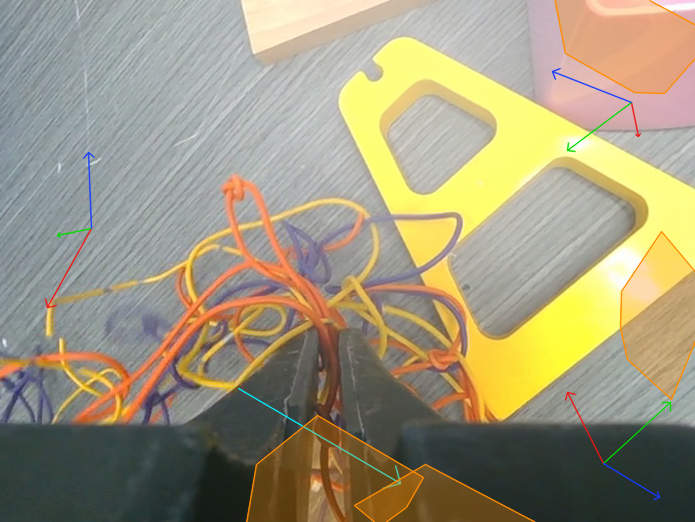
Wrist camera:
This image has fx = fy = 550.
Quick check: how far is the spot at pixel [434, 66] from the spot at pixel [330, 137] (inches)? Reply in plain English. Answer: Close to 1.9 in.
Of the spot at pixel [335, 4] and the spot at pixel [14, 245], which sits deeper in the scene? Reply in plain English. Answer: The spot at pixel [14, 245] is farther.
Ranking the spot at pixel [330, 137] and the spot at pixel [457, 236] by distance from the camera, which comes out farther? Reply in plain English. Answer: The spot at pixel [330, 137] is the farther one.
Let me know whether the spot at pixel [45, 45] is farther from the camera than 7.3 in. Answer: yes
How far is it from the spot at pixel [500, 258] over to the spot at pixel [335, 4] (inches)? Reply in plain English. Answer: It's about 4.4 in.
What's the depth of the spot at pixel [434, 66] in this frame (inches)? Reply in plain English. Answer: I'd estimate 7.6 in.
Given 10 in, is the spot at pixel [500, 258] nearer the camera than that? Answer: yes
